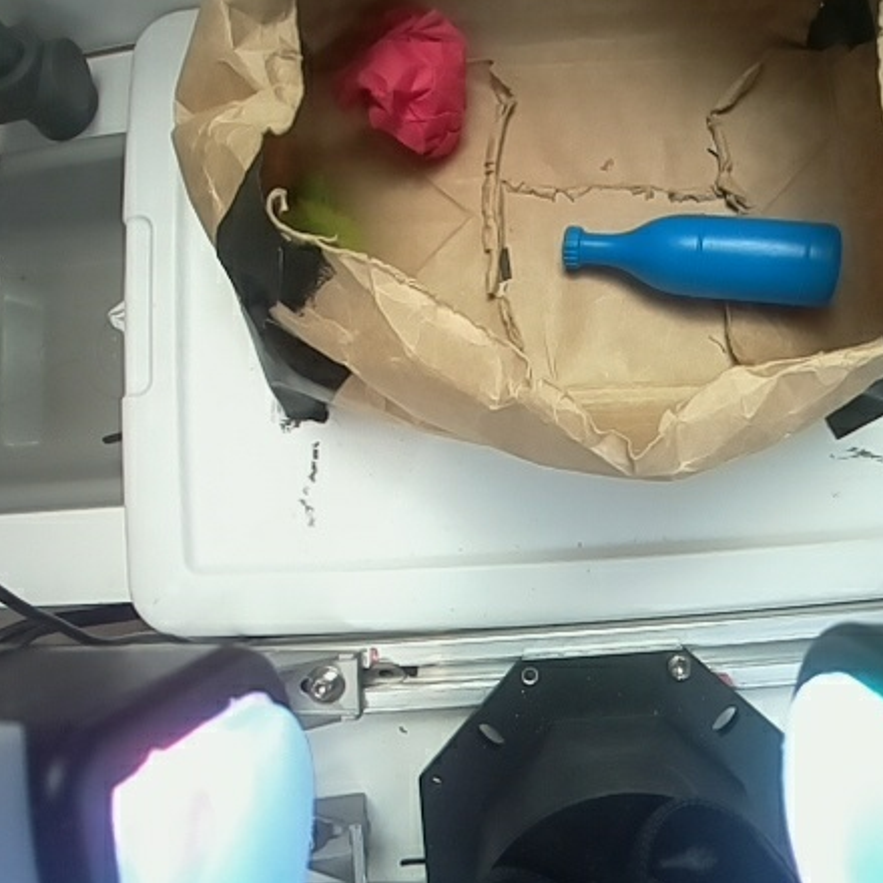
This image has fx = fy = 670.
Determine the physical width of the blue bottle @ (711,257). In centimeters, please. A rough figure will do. ~3 cm.
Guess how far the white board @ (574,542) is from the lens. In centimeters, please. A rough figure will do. ~28 cm.
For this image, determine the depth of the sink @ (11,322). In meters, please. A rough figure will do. ~0.35 m.
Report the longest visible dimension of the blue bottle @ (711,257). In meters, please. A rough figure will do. ~0.11 m.
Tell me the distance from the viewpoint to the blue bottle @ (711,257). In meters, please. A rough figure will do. ~0.26 m.
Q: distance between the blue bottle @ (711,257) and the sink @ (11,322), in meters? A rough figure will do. ~0.37 m.
